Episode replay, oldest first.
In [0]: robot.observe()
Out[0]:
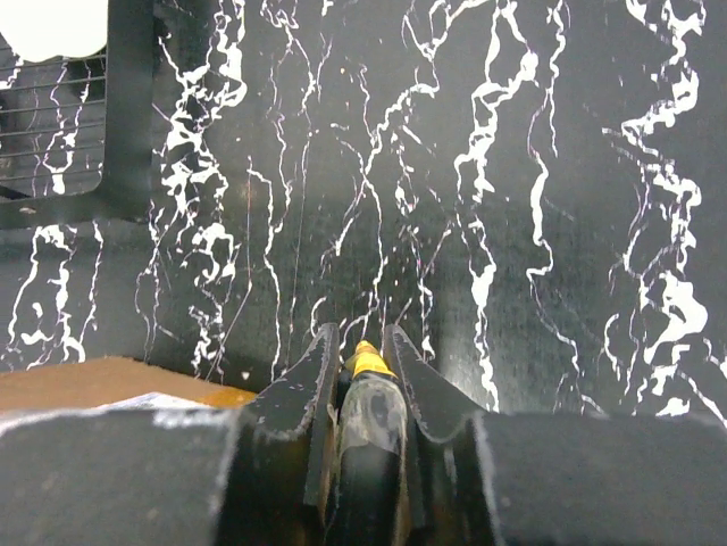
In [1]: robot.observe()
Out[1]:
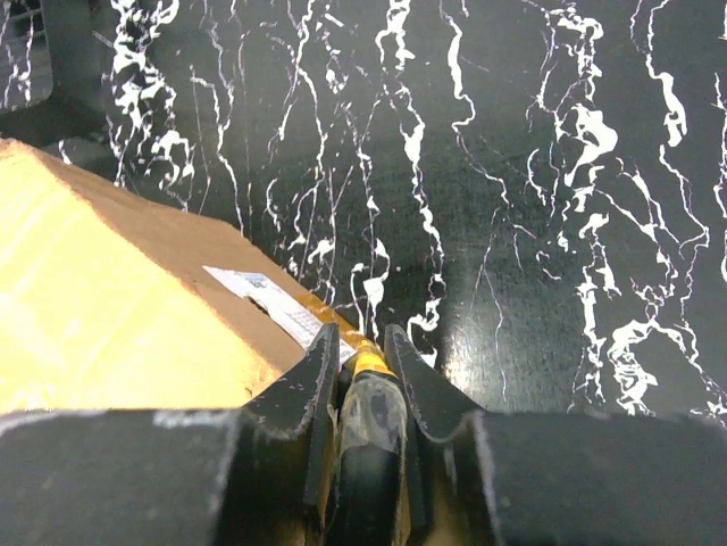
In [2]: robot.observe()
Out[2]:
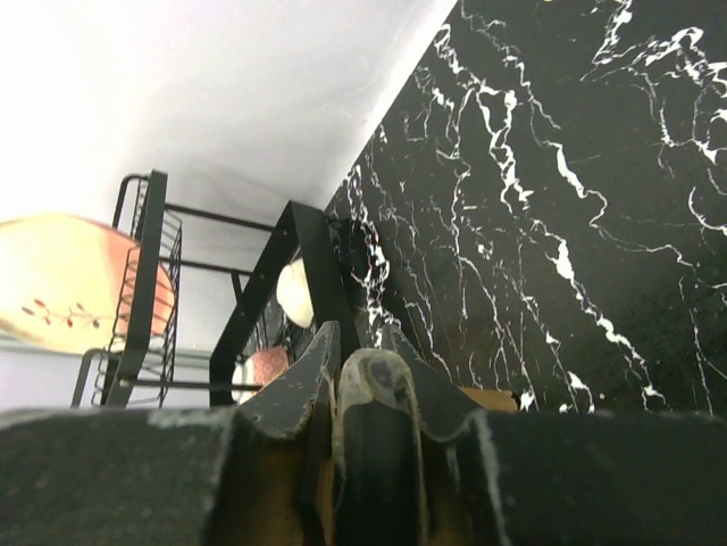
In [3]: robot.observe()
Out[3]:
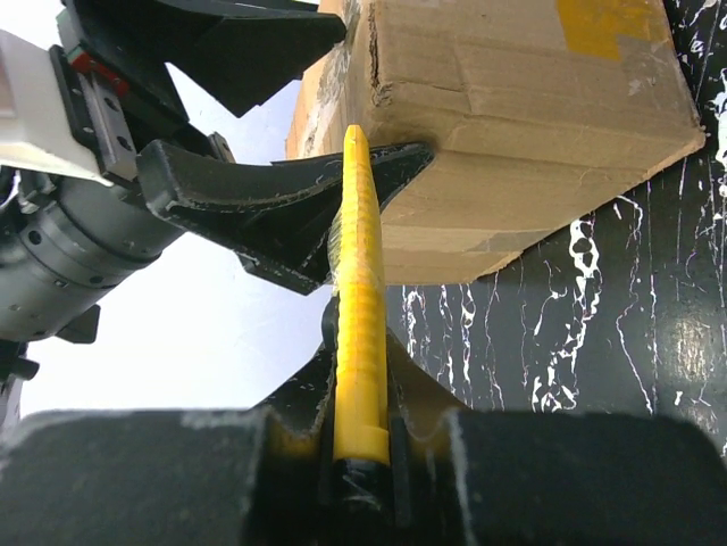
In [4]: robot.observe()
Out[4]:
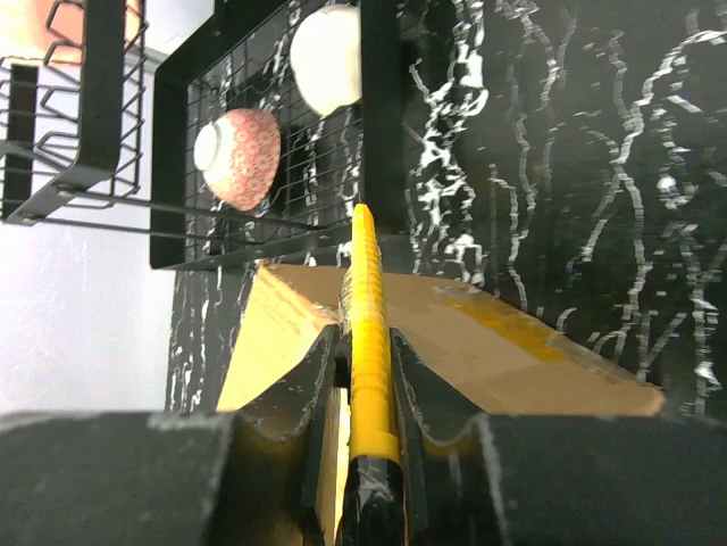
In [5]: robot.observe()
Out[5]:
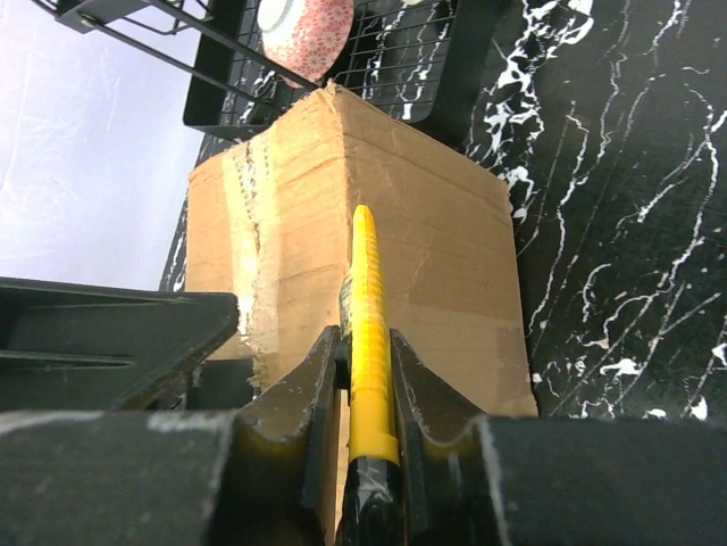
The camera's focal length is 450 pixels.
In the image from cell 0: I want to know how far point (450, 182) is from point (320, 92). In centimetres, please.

approximately 11.9 centimetres

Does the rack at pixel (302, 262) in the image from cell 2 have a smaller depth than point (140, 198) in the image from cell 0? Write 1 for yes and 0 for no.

0

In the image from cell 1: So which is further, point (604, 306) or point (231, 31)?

point (231, 31)

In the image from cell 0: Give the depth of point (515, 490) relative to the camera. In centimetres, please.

approximately 3.1 centimetres

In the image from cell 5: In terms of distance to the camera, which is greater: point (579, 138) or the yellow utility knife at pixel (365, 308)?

point (579, 138)

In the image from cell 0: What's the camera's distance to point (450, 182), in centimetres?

approximately 30.8 centimetres

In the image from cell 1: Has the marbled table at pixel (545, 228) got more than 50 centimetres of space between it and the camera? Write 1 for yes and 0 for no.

0

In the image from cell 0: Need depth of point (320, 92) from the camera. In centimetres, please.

approximately 32.9 centimetres

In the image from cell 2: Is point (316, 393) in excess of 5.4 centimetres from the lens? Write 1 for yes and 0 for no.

1

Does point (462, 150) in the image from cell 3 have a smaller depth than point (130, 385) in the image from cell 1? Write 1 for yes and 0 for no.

0

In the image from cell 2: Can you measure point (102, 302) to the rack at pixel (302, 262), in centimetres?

approximately 23.5 centimetres

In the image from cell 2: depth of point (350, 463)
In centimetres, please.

approximately 6.8 centimetres

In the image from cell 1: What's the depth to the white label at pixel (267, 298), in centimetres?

approximately 21.0 centimetres

